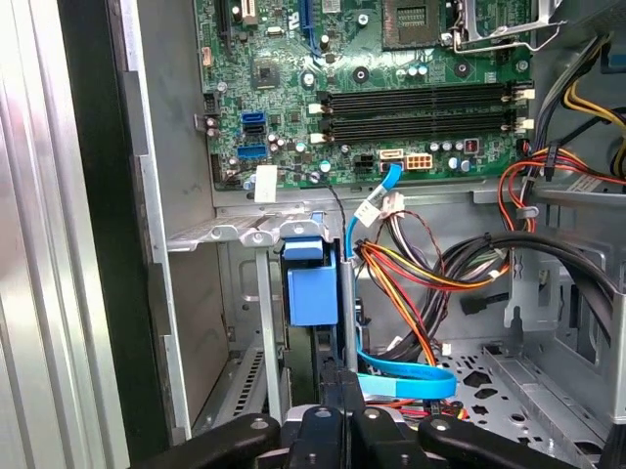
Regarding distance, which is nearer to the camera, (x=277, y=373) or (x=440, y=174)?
(x=277, y=373)

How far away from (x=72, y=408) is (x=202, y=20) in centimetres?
36.5

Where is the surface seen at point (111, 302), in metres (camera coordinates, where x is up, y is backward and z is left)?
(-0.026, -0.158, 0.083)

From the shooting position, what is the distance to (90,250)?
338 mm

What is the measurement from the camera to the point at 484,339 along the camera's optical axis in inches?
13.26

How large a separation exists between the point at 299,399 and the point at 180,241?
9.3 centimetres

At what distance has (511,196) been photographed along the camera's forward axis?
0.29 meters

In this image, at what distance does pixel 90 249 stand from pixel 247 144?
0.17 metres

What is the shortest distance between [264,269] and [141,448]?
0.315ft

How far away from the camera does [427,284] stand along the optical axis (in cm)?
25.2

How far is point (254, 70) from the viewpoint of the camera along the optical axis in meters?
0.29

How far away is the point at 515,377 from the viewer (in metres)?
0.29

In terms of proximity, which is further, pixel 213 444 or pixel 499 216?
pixel 499 216

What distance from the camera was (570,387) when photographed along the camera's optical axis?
0.26 metres

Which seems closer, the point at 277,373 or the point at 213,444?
the point at 213,444

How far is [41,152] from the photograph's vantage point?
12.78 inches

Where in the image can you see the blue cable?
(423, 387)

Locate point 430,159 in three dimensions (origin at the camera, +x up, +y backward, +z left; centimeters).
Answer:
(6.0, -28.9, -8.8)
